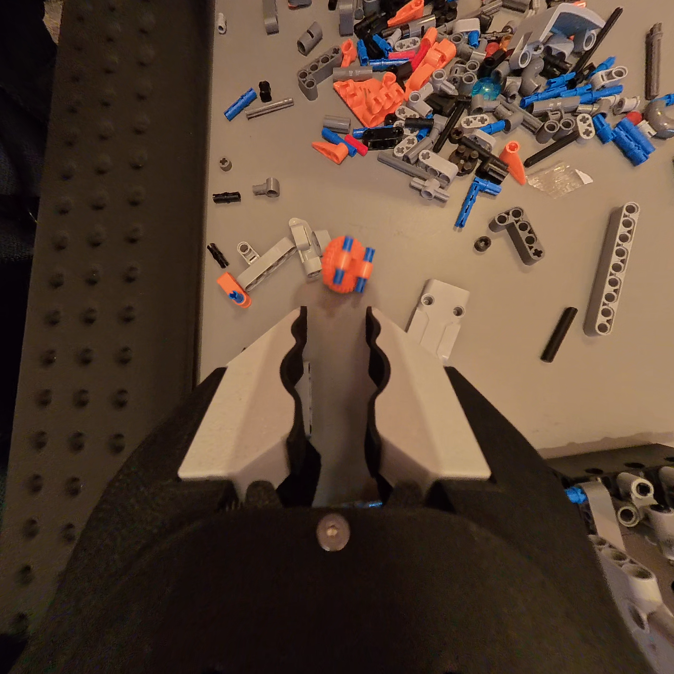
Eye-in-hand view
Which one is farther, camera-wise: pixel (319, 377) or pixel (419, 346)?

I'd go with pixel (319, 377).

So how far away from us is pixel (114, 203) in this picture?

The depth is 15.9 centimetres.

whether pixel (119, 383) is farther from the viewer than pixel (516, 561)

Yes

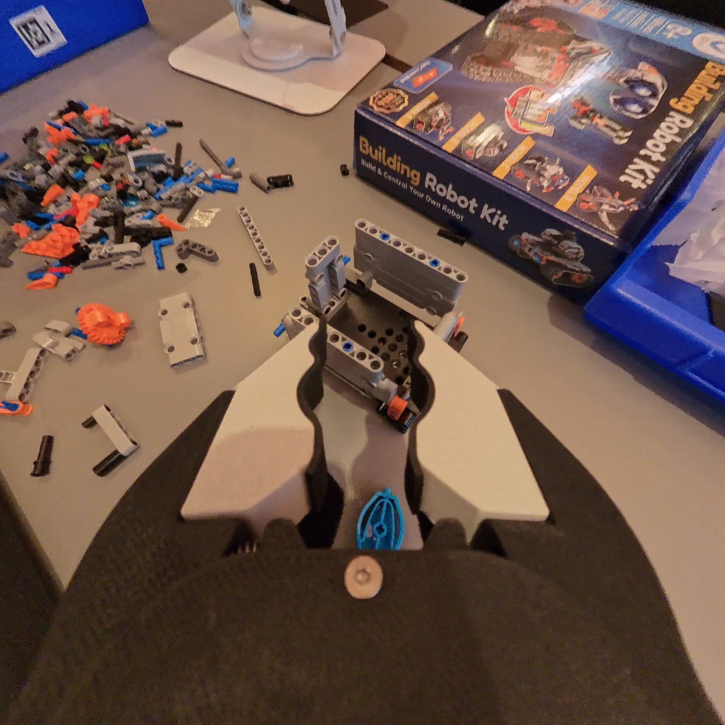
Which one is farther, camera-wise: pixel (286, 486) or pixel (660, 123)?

I'd go with pixel (660, 123).

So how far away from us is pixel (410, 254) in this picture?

The depth is 17.4 centimetres.

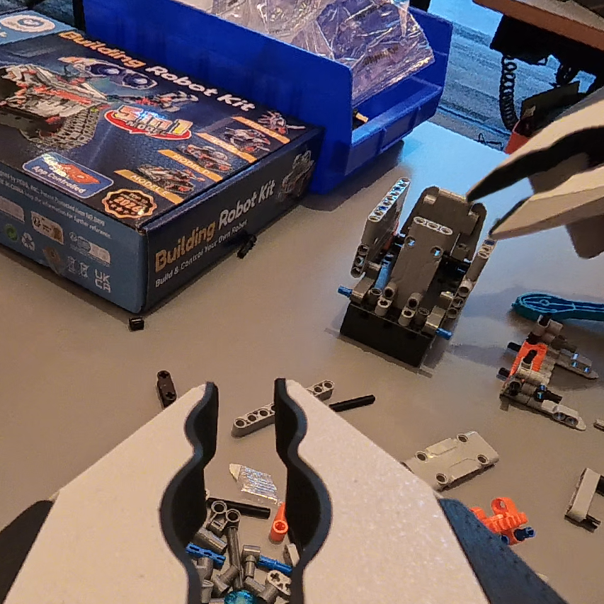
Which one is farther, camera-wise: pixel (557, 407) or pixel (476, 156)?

I'd go with pixel (476, 156).

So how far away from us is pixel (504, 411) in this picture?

The depth is 36.7 centimetres.

